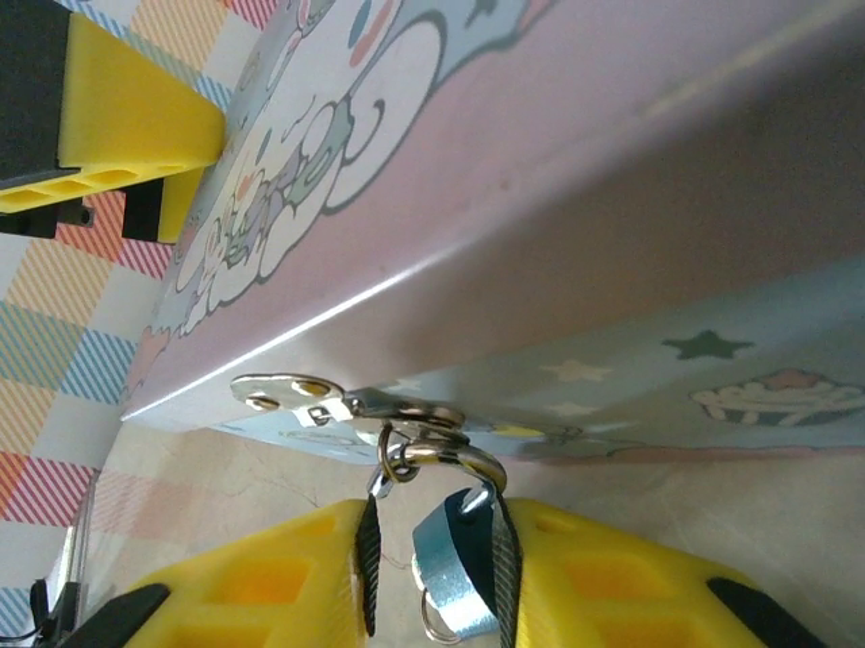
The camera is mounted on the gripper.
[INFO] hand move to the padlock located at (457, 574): 0.2 inches right, 0.5 inches down and 0.0 inches back
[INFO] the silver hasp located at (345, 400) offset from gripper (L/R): 0.5 inches left
